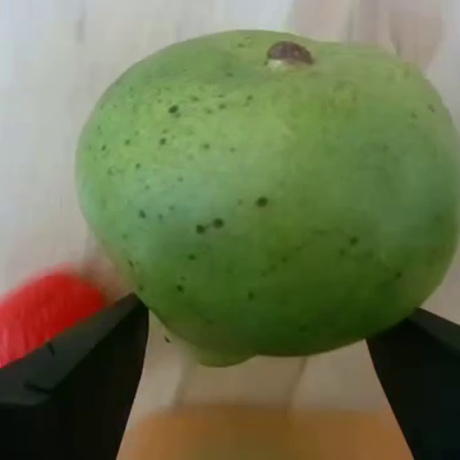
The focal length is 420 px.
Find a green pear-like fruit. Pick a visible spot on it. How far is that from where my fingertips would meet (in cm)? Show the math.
Where the fingertips would meet: at (259, 306), depth ≈ 11.0 cm
Green pear-like fruit: at (270, 192), depth ≈ 6.2 cm
Forward = object depth - fingertip depth = 6.2 - 11.0 = -4.8 cm
Right of the fingertips ≈ -0.3 cm
Down from the fingertips ≈ -2.5 cm
Straight-line distance = sqrt(forward^2 + right^2 + down^2) = sqrt((-4.8)^2 + (-0.3)^2 + (-2.5)^2) = 5.4 cm
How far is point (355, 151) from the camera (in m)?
0.062
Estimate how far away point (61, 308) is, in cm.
12.9
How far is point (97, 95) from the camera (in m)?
0.128
